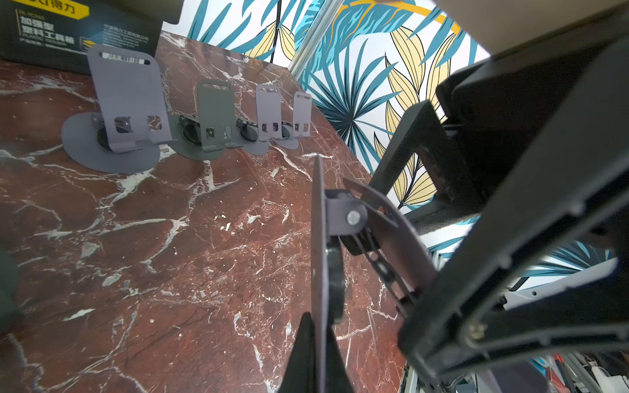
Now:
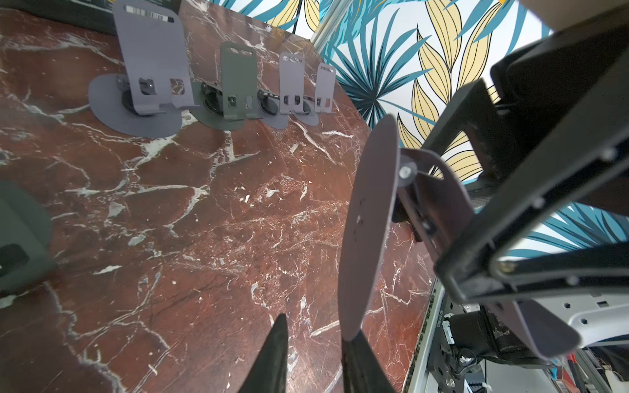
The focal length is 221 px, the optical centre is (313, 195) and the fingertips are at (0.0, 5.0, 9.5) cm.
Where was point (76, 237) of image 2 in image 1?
[45, 283]
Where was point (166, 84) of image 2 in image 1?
[142, 121]
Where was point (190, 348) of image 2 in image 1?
[170, 390]
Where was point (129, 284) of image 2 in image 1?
[102, 328]
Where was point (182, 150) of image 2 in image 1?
[160, 183]
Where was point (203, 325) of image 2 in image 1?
[183, 363]
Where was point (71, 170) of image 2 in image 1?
[41, 213]
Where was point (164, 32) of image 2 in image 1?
[140, 74]
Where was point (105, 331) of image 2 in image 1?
[75, 381]
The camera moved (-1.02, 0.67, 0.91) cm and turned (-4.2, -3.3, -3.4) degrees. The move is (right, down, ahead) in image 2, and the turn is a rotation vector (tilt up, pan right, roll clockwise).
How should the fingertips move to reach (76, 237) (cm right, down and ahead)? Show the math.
Match in image 1: (45, 283)
Lens distortion: small
Corrected for the turn = (45, 283) rotated by (4.2, 3.3, 3.4) degrees = (76, 246)
Disparity in y = 246 - 237 = 9 px, too small to triangulate
Estimated depth ~ 17.1 cm
Right of the camera ~ -18.4 cm
Down from the camera ~ 3.1 cm
From the fingertips = (right, down, depth) - fingertips = (-18.4, 3.1, 17.1) - (0.0, 5.0, 9.5) = (-18.4, -1.9, 7.6) cm
Between the fingers? no
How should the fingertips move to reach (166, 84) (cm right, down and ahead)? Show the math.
Match in image 1: (142, 121)
Lens distortion: small, but non-square pixels can throw off triangulation
Estimated depth ~ 22.1 cm
Right of the camera ~ -14.8 cm
Down from the camera ~ -10.4 cm
From the fingertips = (right, down, depth) - fingertips = (-14.8, -10.4, 22.1) - (0.0, 5.0, 9.5) = (-14.8, -15.4, 12.6) cm
Between the fingers? no
